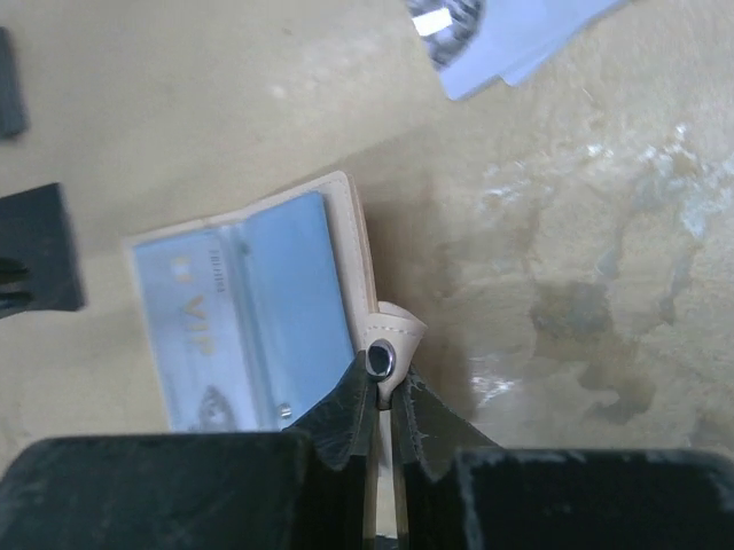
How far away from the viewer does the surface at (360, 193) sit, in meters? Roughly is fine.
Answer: 0.19
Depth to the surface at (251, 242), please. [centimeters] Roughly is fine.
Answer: 20
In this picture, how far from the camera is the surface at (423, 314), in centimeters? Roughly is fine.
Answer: 18
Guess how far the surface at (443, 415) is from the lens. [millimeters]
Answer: 92
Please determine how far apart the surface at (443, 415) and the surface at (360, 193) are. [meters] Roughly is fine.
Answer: 0.11
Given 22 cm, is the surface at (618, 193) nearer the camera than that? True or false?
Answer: true
